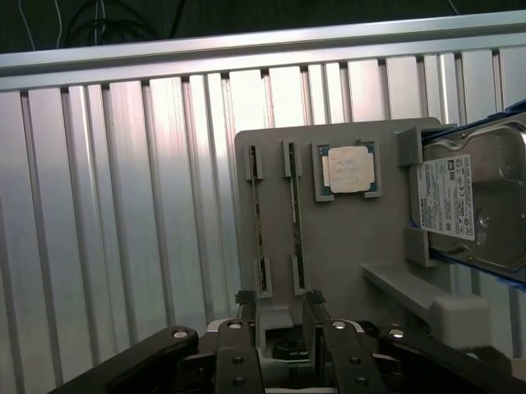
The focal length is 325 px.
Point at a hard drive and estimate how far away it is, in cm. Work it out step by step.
Pixel: (472, 205)
Edge pixels: (467, 128), (467, 263)
Size in pixels = 263 - 128 = 135 px
Real size ≈ 10.1 cm
Distance = focal length · real size / size in pixels = 325 · 10.1 / 135 = 24.3 cm
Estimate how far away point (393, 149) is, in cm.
32.1
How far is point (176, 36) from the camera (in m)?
1.14
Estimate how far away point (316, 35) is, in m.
0.32
